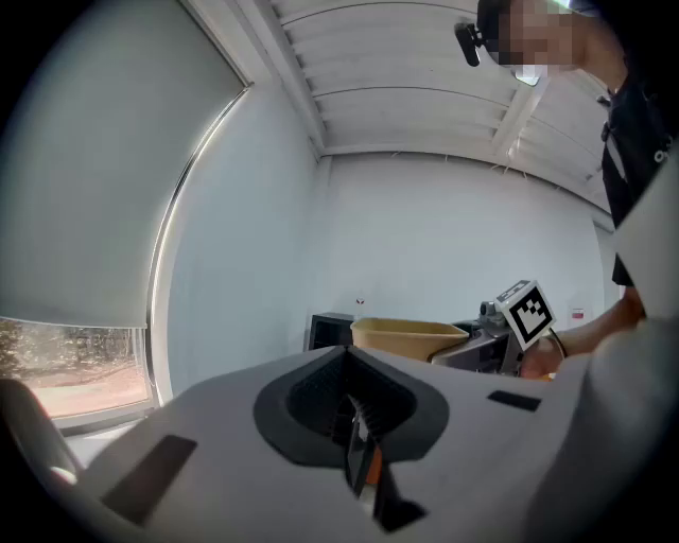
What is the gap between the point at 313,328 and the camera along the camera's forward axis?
100.0 cm

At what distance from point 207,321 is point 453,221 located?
76.39 inches

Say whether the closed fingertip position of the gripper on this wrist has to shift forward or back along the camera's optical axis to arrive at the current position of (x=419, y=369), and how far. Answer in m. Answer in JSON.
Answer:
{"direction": "back", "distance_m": 0.039}

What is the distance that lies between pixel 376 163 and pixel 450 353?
1.939m

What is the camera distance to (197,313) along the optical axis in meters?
0.562

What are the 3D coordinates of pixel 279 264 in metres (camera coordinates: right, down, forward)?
(-0.478, -0.039, 1.178)

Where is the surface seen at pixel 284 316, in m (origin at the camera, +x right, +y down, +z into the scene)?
(-0.477, 0.392, 1.264)

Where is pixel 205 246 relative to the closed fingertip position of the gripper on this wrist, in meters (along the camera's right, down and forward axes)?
(-0.628, -0.158, 0.483)

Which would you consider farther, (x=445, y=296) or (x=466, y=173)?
(x=466, y=173)

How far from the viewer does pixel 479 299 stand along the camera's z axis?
110.9 centimetres

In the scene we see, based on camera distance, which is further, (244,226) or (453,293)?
(453,293)

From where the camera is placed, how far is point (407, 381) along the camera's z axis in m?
0.059

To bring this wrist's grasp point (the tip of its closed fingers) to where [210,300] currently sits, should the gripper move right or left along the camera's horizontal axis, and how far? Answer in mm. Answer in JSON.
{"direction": "left", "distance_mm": 635}

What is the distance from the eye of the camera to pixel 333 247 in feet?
4.823

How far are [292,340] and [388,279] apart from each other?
0.992m

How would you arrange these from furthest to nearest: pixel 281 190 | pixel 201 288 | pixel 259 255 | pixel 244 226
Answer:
1. pixel 281 190
2. pixel 259 255
3. pixel 244 226
4. pixel 201 288

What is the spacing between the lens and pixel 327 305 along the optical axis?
4.507ft

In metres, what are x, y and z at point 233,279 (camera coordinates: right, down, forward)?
(-0.589, 0.053, 0.776)

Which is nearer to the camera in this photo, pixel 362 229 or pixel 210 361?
pixel 210 361

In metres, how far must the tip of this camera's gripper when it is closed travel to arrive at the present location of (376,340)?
0.089

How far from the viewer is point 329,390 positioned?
3.09 inches

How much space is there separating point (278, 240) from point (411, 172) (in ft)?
4.915

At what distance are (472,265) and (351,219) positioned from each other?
118.6 centimetres

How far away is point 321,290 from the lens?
1411 millimetres

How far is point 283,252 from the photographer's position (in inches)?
48.18

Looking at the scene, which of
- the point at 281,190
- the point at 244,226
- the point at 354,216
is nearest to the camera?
the point at 244,226

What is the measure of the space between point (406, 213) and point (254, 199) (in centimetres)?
126.5
